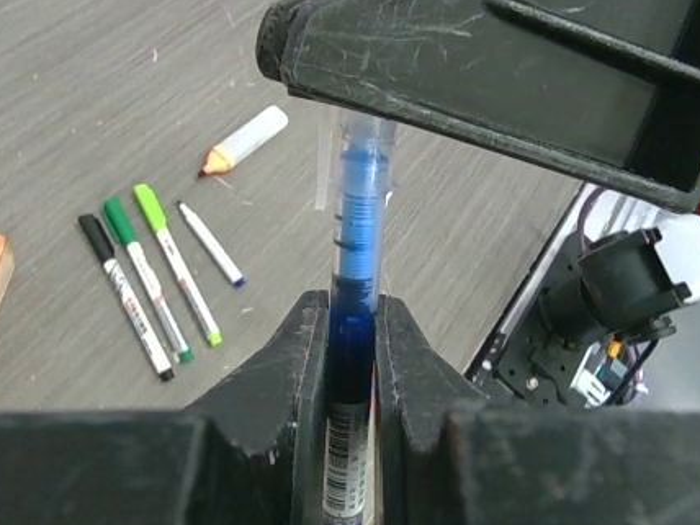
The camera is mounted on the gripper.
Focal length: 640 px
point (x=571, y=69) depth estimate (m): 0.113
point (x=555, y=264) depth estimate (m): 0.640
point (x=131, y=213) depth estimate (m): 0.506
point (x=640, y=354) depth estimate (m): 0.634
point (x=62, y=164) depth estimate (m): 0.500
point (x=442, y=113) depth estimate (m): 0.107
